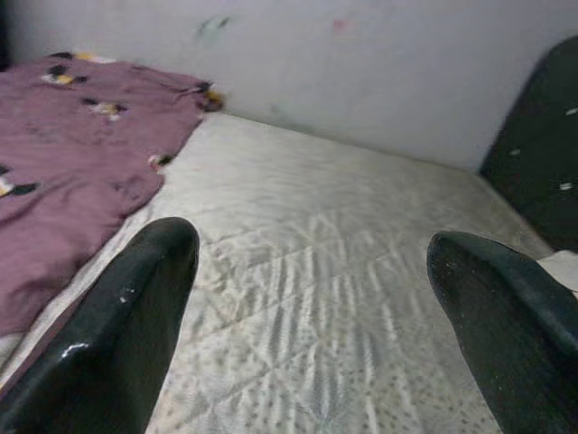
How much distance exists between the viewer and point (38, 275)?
1.689ft

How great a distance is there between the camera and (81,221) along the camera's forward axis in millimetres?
658

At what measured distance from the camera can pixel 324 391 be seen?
51.2 cm

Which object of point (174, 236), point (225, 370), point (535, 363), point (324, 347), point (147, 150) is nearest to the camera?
point (535, 363)

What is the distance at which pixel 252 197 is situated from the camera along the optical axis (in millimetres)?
914

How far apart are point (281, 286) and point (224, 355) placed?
0.597 ft

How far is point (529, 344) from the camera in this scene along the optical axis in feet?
0.21

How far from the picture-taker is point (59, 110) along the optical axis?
1.00 meters

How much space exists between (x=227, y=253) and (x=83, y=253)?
24.4 cm

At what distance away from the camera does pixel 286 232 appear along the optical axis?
2.688ft

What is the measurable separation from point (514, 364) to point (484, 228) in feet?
3.74

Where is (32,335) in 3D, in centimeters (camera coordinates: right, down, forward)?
(-33.9, 15.5, 47.5)

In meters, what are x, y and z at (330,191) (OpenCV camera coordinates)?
(0.106, -0.072, 1.047)

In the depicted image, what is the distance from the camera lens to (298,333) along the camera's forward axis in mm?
589

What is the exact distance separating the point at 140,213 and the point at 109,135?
13.52 inches

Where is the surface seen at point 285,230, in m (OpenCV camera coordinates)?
(-0.016, 0.030, 0.829)

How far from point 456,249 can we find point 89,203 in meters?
0.75

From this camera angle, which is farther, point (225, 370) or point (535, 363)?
point (225, 370)

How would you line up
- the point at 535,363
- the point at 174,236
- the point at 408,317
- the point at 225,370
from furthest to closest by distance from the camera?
the point at 408,317 > the point at 225,370 > the point at 174,236 > the point at 535,363

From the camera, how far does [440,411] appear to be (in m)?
0.53

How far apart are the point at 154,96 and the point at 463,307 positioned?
1319mm

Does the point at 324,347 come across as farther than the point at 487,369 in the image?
Yes

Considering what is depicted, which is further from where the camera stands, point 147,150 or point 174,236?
point 147,150
